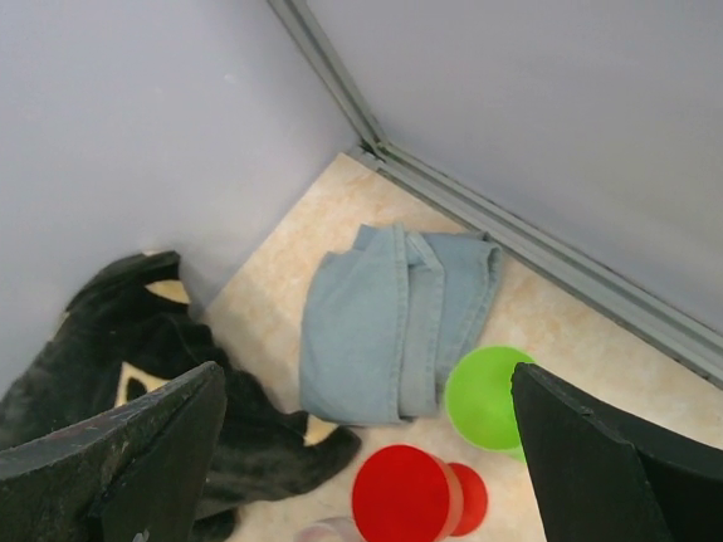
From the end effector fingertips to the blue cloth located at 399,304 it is 17.6 in.
